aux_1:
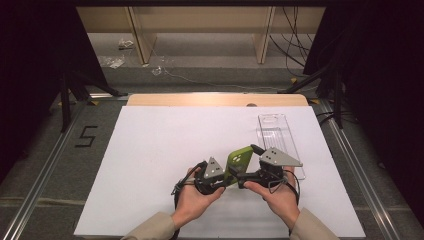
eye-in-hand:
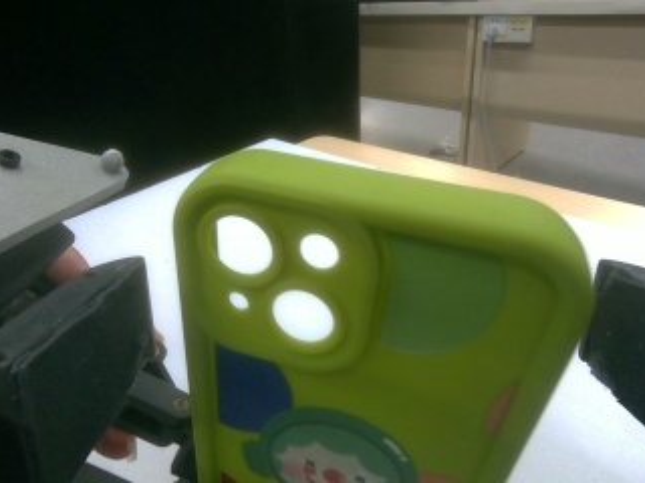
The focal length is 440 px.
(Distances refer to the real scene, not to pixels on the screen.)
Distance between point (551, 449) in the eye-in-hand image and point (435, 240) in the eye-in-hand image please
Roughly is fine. Straight-line distance, point (551, 449) in the eye-in-hand image to point (435, 240) in the eye-in-hand image: 198 mm.
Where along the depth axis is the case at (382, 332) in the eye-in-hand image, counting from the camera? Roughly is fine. From the lens, the case at (382, 332) in the eye-in-hand image is about 84 mm away.
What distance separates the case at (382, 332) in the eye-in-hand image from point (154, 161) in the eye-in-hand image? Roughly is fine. The 3D distance between the case at (382, 332) in the eye-in-hand image and point (154, 161) in the eye-in-hand image comes to 1287 mm.
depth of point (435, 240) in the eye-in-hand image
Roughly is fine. Looking through the camera, point (435, 240) in the eye-in-hand image is about 71 mm away.
